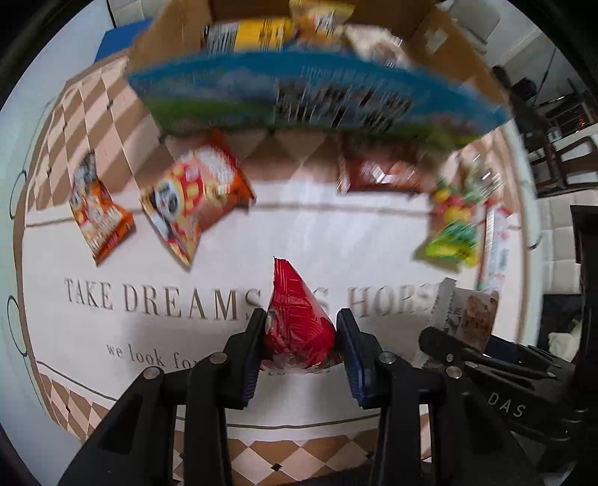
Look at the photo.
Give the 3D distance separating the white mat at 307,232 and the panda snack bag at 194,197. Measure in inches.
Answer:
approx 3.9 inches
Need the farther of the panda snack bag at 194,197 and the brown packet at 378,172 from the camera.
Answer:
The brown packet.
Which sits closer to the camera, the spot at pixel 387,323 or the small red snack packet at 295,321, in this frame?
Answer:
Looks like the small red snack packet at 295,321.
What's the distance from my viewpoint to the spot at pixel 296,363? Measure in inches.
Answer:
The depth is 3.4 inches.
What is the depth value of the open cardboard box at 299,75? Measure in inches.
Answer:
About 4.8 inches from the camera.
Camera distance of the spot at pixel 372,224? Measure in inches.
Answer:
Depth: 8.1 inches.
